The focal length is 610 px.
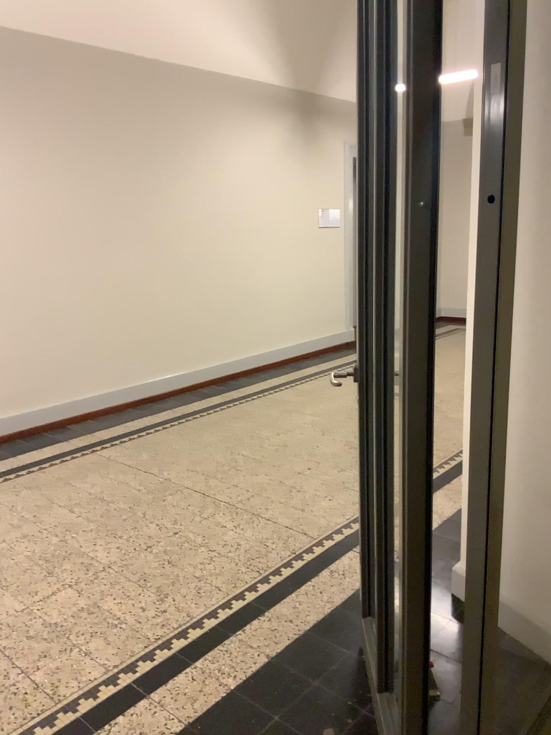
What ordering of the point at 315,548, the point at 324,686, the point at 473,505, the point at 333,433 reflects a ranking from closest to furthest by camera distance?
the point at 473,505
the point at 324,686
the point at 315,548
the point at 333,433

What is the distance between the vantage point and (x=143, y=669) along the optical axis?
2.18m

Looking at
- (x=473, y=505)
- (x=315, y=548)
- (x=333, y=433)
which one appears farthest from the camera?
(x=333, y=433)

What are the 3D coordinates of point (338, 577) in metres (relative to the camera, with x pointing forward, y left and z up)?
(2.71, -0.29, -0.97)

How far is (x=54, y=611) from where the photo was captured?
2.51m

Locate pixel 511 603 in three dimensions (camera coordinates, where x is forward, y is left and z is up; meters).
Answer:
(1.44, -0.56, -0.57)

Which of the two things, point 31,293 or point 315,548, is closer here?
point 315,548

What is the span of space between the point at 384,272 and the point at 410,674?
1.08m

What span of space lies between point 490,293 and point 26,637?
2188 mm

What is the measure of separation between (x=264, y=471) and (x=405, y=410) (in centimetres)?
277

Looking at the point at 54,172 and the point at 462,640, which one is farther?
the point at 54,172

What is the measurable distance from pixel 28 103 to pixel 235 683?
4.32m

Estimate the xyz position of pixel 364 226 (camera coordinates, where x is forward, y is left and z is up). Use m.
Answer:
(1.93, -0.29, 0.42)

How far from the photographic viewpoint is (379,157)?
173cm

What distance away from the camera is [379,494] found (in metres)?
2.11

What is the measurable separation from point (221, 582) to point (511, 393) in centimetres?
191

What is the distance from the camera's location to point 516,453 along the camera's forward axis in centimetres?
125

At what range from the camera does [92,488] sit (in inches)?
147

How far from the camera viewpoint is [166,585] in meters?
2.69

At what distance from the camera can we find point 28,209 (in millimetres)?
4617

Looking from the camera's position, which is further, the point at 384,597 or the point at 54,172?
the point at 54,172

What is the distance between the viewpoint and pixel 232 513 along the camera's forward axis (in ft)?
11.0

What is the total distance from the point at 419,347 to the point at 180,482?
2.83 metres
